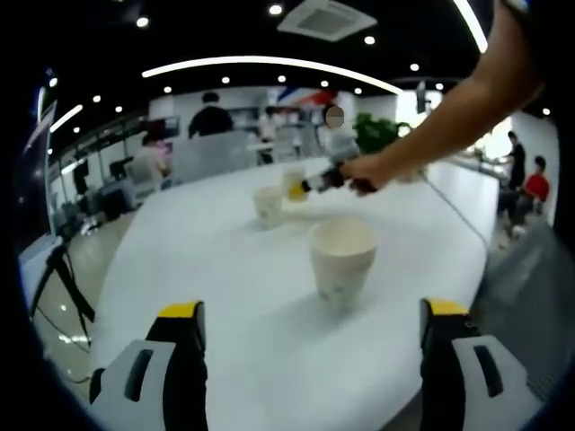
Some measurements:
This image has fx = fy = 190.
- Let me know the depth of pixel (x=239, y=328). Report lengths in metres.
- That's 0.202 metres.
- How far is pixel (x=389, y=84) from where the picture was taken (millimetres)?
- It's roughly 4289 millimetres from the lens.
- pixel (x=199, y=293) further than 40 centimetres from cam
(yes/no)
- no
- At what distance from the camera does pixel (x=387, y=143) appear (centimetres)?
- The depth is 72.8 centimetres.
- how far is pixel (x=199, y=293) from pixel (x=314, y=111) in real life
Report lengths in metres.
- Looks like 6.127 metres.
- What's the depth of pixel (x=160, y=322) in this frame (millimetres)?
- Roughly 65 millimetres from the viewpoint.
